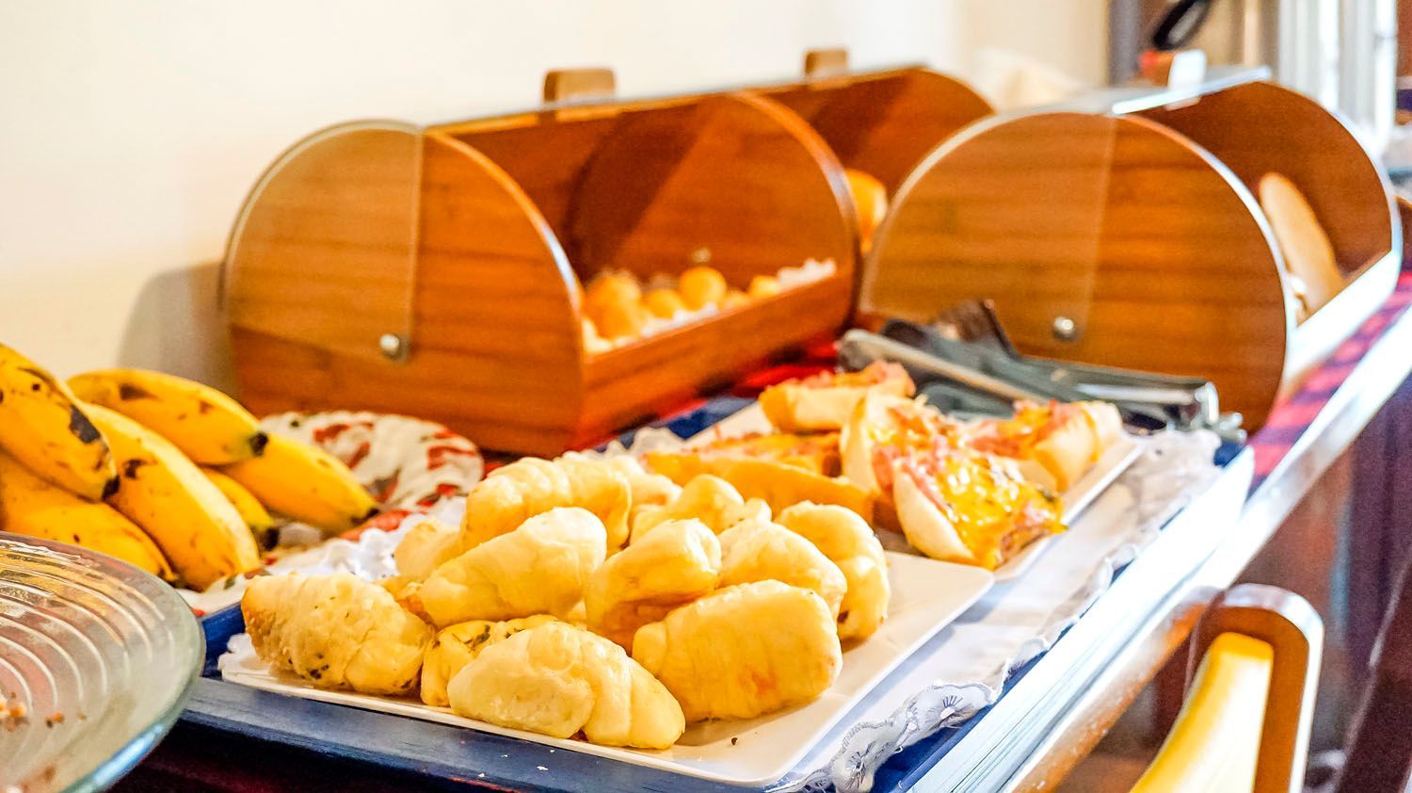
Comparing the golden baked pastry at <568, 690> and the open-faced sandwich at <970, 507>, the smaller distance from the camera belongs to the golden baked pastry.
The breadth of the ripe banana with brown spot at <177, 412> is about 32 millimetres.
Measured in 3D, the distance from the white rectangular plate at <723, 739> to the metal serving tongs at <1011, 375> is 455 millimetres.
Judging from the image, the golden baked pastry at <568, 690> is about 84 millimetres long.
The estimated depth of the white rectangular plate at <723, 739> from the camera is 762 millimetres.
